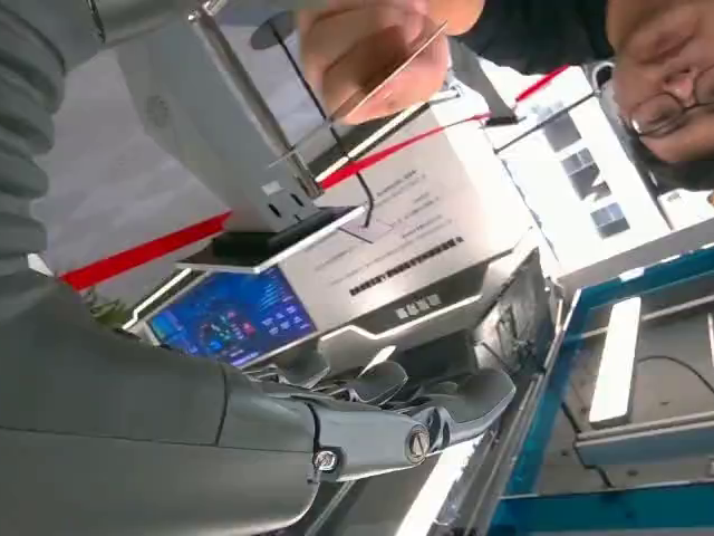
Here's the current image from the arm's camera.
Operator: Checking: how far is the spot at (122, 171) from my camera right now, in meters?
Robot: That's 3.153 m.
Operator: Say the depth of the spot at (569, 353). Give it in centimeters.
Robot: Close to 371.1 cm.
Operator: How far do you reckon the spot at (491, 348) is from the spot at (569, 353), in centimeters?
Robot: Just about 107.8 cm.
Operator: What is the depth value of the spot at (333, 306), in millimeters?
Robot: About 7105 mm.
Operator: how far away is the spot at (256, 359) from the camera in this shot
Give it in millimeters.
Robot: It's 8130 mm away.
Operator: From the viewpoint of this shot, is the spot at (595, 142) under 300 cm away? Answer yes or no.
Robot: No.
